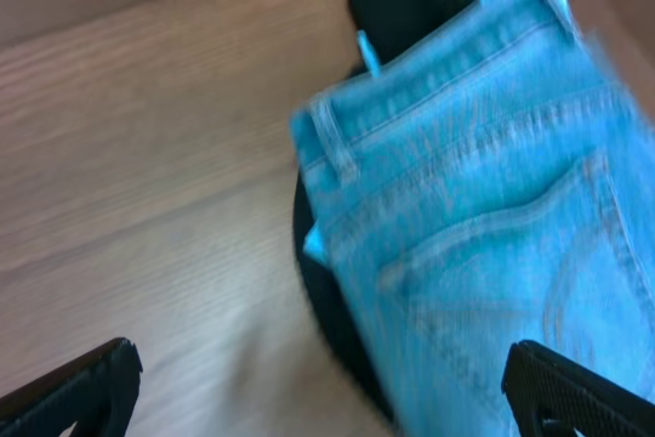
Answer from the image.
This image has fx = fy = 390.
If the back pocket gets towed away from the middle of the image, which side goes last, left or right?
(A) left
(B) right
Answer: A
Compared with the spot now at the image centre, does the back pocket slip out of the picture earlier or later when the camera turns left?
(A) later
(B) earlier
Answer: B
